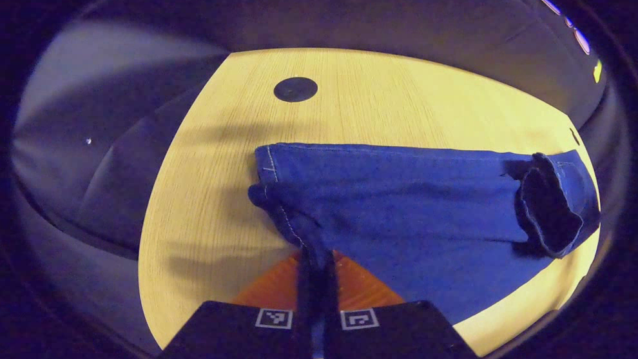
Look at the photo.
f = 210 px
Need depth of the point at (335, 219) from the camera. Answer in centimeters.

15.1 centimeters

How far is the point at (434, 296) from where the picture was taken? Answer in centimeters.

11.7 centimeters

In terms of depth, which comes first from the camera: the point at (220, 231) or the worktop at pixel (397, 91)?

The point at (220, 231)

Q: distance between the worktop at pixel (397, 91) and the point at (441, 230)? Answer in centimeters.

19.2 centimeters

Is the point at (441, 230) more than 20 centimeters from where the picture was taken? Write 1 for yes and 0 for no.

0

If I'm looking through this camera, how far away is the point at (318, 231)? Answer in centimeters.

14.8 centimeters

